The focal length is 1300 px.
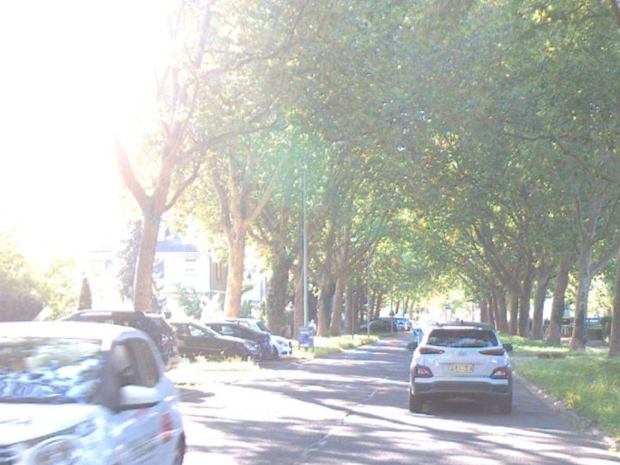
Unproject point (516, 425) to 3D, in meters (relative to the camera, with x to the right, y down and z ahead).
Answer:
(3.16, 2.83, 19.72)

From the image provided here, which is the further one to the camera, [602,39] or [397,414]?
[602,39]

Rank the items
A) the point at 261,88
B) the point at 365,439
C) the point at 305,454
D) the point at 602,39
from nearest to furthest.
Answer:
the point at 305,454 → the point at 365,439 → the point at 261,88 → the point at 602,39

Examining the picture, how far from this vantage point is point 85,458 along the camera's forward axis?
8507 millimetres

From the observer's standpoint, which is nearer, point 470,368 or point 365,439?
point 365,439

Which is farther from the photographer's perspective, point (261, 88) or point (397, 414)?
point (261, 88)

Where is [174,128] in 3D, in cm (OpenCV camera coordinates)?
(-396, -292, 3968)

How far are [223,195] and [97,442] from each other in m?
47.0

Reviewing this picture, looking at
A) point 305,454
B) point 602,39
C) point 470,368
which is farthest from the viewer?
point 602,39

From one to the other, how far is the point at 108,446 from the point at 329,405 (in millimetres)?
16093

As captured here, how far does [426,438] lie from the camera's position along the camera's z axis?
1714cm

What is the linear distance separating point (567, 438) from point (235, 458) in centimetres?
527

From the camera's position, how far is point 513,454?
1517 cm

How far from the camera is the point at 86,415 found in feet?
28.7

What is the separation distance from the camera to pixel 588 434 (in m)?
18.2

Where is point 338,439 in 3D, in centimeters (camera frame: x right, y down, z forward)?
(37, 260, 1706)

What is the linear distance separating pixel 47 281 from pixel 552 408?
3208 cm

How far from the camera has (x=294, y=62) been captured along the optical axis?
4142cm

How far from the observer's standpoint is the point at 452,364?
21.6 meters

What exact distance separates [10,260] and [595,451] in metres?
42.9

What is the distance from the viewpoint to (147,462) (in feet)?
30.2

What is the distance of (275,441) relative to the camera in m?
17.1

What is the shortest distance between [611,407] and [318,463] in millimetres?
7982
